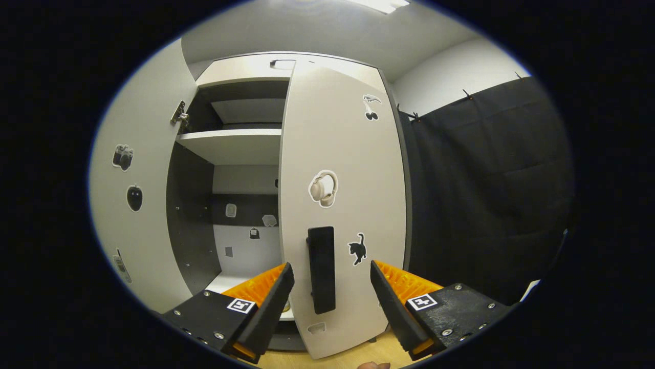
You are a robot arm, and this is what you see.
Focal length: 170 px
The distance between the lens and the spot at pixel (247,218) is 53.0 centimeters.
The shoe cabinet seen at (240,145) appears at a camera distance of 34.8 centimeters.
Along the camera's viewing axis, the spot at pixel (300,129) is 21.2 centimeters out.
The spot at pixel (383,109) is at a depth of 30.9 centimeters.
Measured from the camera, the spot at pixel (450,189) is 87.7 centimeters away.
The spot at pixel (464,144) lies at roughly 78.3 centimeters from the camera.
